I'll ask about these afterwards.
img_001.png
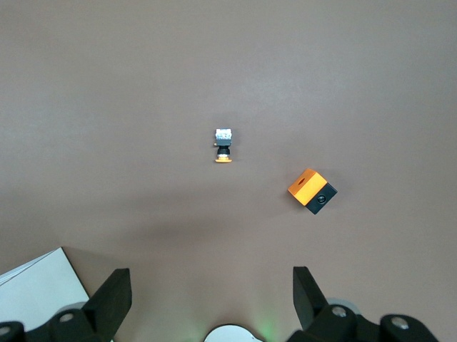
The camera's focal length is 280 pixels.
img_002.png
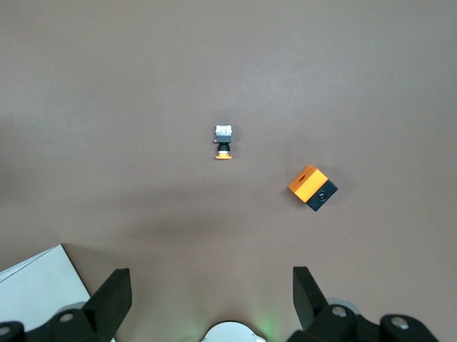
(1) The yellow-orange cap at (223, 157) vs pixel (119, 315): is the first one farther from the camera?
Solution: Yes
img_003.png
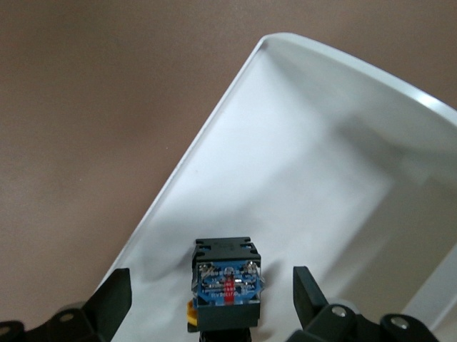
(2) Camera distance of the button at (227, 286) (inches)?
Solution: About 5.6 in
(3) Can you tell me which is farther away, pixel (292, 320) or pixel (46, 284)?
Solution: Pixel (46, 284)
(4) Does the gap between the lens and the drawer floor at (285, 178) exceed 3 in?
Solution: Yes
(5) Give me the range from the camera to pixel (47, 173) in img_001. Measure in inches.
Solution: About 26.3 in
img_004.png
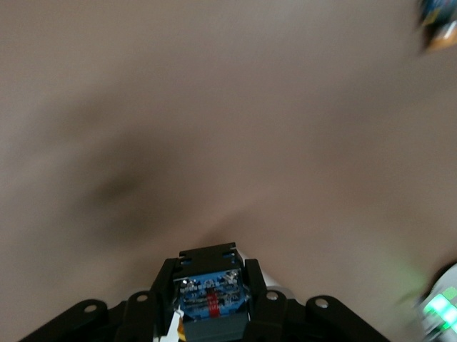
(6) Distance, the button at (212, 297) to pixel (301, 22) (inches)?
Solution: About 15.4 in
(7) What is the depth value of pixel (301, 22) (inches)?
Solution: About 15.2 in
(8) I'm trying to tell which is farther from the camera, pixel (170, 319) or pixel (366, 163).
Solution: Pixel (366, 163)
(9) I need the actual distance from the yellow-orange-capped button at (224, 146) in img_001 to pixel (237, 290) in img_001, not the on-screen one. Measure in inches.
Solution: About 14.7 in
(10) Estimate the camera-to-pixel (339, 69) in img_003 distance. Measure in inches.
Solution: About 4.7 in
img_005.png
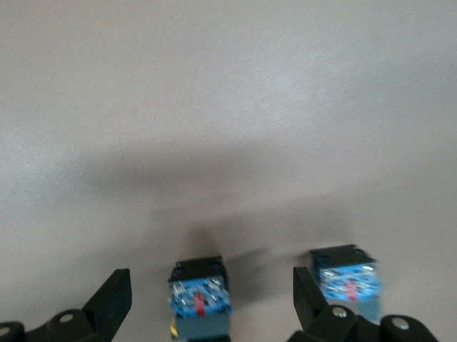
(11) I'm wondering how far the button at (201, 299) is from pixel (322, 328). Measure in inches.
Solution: About 3.2 in
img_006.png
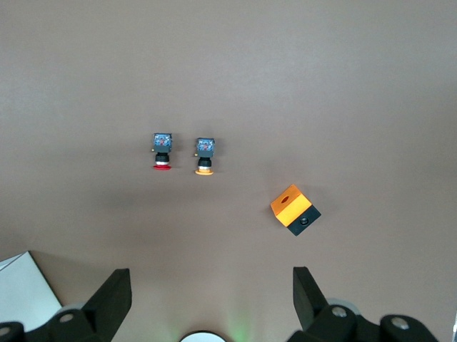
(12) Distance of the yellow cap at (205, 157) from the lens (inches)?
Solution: About 22.8 in
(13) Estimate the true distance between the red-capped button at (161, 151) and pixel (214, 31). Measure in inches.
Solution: About 10.3 in
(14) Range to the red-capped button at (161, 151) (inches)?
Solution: About 22.5 in
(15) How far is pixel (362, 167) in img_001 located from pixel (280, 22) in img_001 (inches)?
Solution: About 15.1 in
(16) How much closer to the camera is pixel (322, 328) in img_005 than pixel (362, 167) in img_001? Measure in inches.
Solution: 22.1 in
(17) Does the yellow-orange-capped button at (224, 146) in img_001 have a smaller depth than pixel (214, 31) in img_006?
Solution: No
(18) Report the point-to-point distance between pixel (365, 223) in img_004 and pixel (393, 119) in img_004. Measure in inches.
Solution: About 7.5 in
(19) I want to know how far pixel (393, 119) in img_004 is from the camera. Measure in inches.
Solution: About 17.5 in
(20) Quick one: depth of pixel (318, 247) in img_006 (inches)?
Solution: About 26.1 in
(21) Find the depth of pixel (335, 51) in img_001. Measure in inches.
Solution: About 24.3 in
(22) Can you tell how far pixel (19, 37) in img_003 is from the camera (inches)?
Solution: About 10.1 in
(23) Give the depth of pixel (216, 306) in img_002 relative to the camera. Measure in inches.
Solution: About 28.0 in
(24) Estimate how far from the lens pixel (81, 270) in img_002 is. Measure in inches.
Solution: About 27.6 in
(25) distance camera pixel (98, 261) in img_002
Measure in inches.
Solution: About 27.4 in
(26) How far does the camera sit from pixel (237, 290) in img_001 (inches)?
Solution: About 27.7 in
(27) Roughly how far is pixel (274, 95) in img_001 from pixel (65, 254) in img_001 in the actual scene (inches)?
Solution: About 25.6 in
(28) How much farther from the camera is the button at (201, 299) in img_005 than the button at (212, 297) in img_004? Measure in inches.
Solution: 1.2 in
